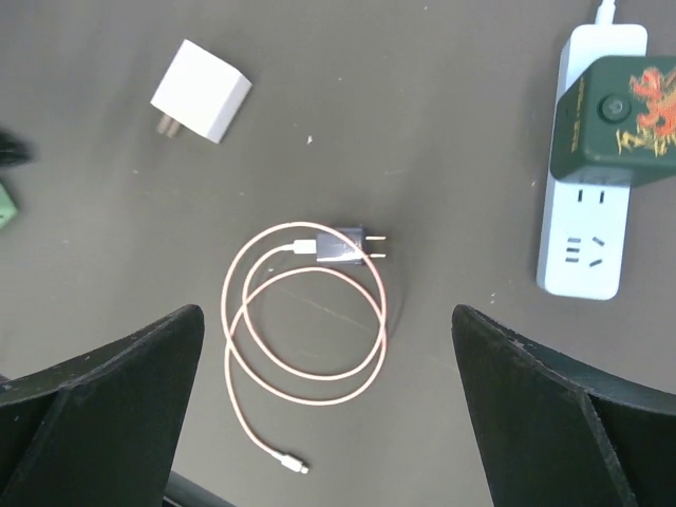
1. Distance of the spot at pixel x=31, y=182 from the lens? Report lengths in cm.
About 37.5 centimetres.
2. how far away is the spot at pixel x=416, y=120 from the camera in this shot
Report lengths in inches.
About 12.1 inches.
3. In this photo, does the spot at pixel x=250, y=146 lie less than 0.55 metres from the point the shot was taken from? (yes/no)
Yes.
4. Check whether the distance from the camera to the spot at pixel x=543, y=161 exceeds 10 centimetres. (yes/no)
Yes.
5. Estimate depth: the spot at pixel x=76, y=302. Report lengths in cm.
About 36.7 centimetres.
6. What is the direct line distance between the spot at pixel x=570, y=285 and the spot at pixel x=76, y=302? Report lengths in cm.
About 39.8 centimetres.
